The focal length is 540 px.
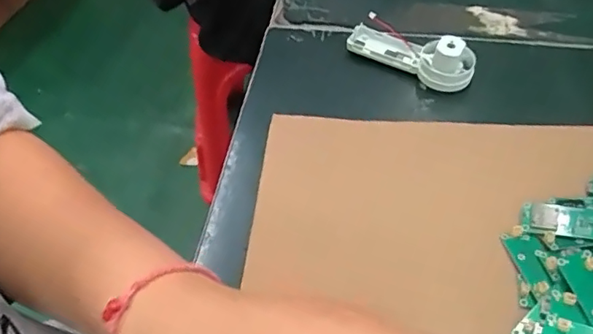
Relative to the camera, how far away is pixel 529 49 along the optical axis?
1.313ft

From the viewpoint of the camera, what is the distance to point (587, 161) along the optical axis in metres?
0.338

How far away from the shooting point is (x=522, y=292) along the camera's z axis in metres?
0.265

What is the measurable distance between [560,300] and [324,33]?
258 millimetres

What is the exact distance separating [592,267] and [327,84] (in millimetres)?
234

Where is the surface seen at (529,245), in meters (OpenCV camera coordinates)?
(0.127, 0.043, 0.283)

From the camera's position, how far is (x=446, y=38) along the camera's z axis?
0.362 m

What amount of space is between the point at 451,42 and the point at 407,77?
0.039 m

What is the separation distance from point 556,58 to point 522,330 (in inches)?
9.23

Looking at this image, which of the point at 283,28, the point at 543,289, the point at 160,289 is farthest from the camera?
the point at 283,28

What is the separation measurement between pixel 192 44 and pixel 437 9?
2.209ft

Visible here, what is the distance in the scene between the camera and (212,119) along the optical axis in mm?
1079

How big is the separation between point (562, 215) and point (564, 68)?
157mm

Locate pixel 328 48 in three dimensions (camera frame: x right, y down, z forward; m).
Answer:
(0.025, -0.089, 0.413)

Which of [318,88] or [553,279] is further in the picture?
[318,88]

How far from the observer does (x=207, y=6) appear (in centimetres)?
81.0

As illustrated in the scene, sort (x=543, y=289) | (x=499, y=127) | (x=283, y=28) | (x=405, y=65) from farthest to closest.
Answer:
(x=283, y=28) → (x=405, y=65) → (x=499, y=127) → (x=543, y=289)

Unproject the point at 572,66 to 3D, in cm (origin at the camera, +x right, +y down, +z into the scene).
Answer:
(20.7, -7.5, 39.4)

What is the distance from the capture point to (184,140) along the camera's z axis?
4.352 feet

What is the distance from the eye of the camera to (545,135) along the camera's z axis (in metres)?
0.342

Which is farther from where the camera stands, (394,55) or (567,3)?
(567,3)

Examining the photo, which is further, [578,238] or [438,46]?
[438,46]

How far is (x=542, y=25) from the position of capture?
408mm
